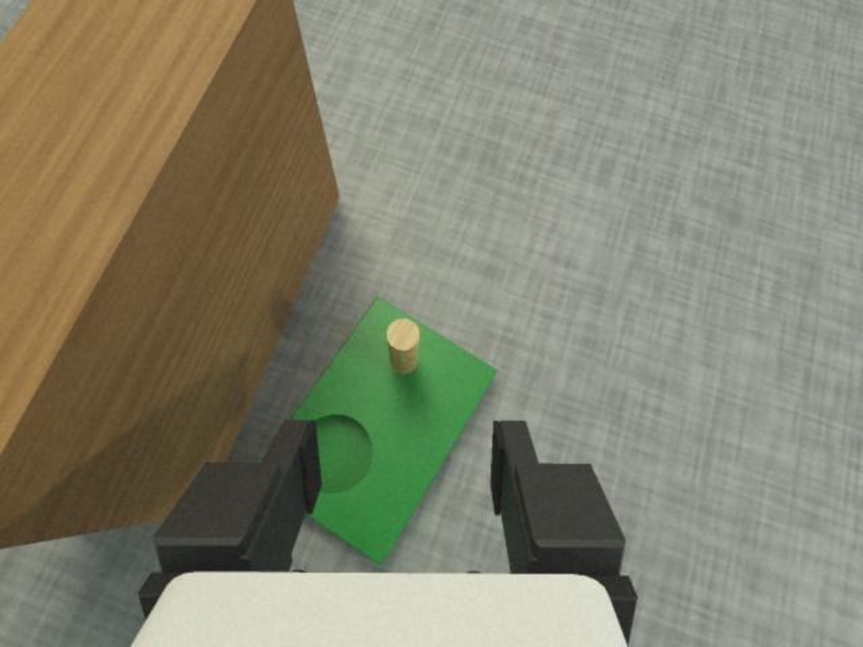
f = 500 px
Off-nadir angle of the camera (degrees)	17
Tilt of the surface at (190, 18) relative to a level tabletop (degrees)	0
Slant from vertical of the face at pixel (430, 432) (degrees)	90
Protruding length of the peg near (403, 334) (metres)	0.044
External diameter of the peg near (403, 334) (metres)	0.012
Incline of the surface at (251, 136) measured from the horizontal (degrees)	90
